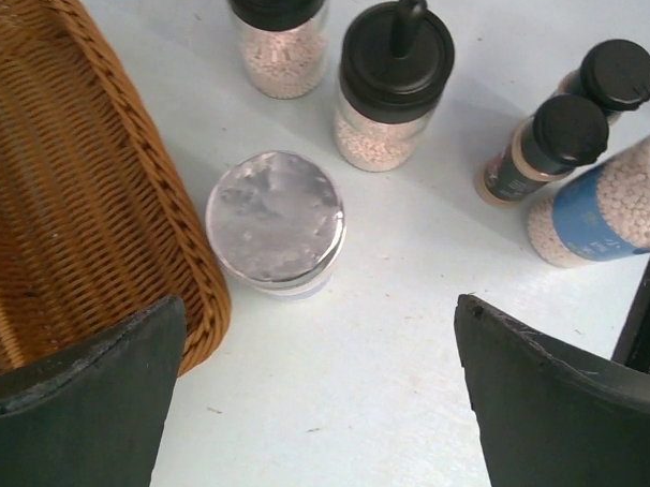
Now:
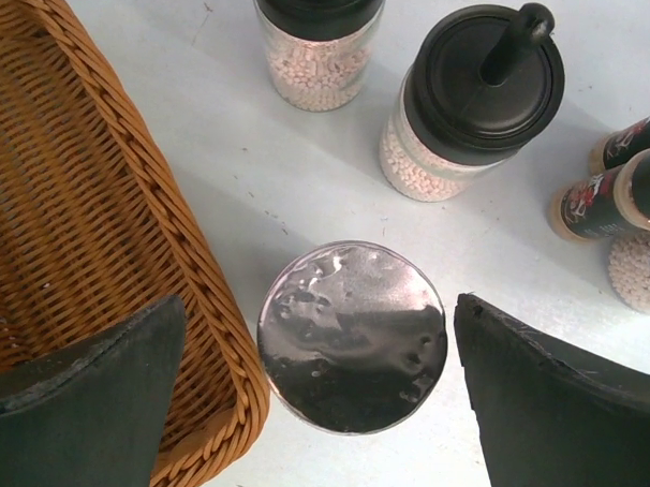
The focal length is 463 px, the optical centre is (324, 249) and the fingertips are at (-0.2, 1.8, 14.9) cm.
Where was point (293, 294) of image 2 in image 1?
[233, 183]
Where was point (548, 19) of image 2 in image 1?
[422, 1]
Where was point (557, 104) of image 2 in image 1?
[450, 71]
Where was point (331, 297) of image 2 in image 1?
[259, 186]
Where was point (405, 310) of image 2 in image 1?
[311, 196]
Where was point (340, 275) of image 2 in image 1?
[266, 172]
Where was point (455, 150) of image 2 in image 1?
[378, 110]
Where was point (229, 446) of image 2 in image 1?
[195, 350]
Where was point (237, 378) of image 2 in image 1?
[205, 295]
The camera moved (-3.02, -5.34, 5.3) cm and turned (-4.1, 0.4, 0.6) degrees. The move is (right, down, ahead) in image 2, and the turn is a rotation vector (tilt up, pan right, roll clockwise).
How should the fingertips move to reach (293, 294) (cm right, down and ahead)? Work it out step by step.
In image 1: (233, 183)
Lens distortion: small
Without the rotation = (233, 183) rotated by (4.1, -0.4, -0.6) degrees = (228, 150)
Parallax in y = 150 - 294 = -144 px
Pixels from centre = 150 - 249 = -99 px
Depth = (focal length * move down - pixels from centre * move ahead) / parallax = (463 * (-5.34) - (-99) * 5.3) / (-144) = (-2472.42 - (-524.7)) / (-144) = -1947.72 / (-144) = 13.5 cm
Right of the camera = (x - centre x) * depth / focal length = (293 - 324) * 13.5 / 463 = -0.9 cm
Down from the camera = (y - centre y) * depth / focal length = (294 - 249) * 13.5 / 463 = 1.3 cm
Offset = (right, down, depth) - fingertips = (-0.9, 1.3, 13.5) - (-0.2, 1.8, 14.9) = (-0.7, -0.5, -1.4) cm
Between the fingers? maybe
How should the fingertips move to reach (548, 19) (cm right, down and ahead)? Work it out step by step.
In image 1: (422, 1)
Lens distortion: small
Without the rotation = (422, 1) rotated by (4.1, -0.4, -0.6) degrees = (420, -44)
Parallax in x = 420 - 548 = -128 px
Pixels from centre = 420 - 324 = 96 px
Depth = (focal length * move right - pixels from centre * move ahead) / parallax = (463 * (-3.02) - 96 * 5.3) / (-128) = (-1398.26 - 508.8) / (-128) = -1907.06 / (-128) = 14.9 cm
Right of the camera = (x - centre x) * depth / focal length = (548 - 324) * 14.9 / 463 = 7.2 cm
Down from the camera = (y - centre y) * depth / focal length = (19 - 249) * 14.9 / 463 = -7.4 cm
Offset = (right, down, depth) - fingertips = (7.2, -7.4, 14.9) - (-0.2, 1.8, 14.9) = (7.4, -9.2, 0.0) cm
Between the fingers? no
